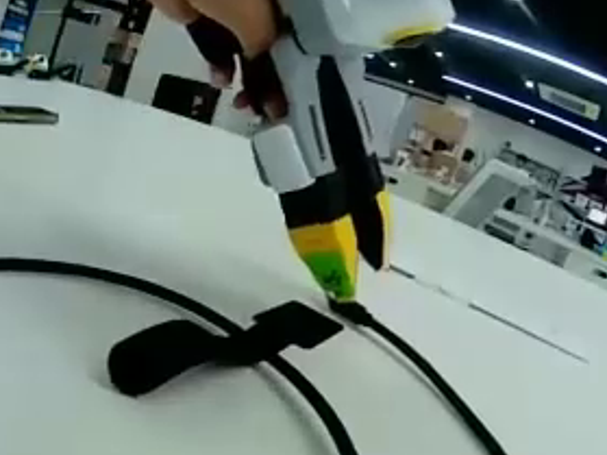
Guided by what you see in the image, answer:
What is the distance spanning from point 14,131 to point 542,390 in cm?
59.4

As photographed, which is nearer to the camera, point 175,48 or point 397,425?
point 397,425

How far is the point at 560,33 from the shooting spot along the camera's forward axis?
12.445ft

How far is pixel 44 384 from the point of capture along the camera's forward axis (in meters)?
0.13

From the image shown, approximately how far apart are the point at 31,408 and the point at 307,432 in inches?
3.74

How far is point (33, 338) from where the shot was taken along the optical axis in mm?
149

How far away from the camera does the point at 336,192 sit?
0.22m

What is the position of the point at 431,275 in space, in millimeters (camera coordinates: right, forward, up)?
(119, 414, -44)

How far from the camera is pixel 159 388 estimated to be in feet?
0.49

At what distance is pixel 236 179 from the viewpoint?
1.878 ft

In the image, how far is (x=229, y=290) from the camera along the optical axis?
9.80 inches

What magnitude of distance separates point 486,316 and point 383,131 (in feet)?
6.94

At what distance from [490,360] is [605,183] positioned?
188.79 inches

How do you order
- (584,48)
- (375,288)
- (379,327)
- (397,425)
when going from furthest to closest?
(584,48) > (375,288) > (379,327) > (397,425)

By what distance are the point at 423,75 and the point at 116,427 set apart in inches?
225.97

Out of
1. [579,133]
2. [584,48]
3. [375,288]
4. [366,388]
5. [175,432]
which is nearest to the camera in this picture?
[175,432]

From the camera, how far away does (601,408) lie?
0.23m

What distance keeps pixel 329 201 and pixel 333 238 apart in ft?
0.06

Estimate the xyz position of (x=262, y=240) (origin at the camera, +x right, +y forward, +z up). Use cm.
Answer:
(-3.2, 35.8, -1.0)

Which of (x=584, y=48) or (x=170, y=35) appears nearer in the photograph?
(x=170, y=35)

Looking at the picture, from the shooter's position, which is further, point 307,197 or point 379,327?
point 379,327

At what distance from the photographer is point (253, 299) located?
249 millimetres

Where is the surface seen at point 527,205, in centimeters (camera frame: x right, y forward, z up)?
(138.8, 262.6, 16.1)
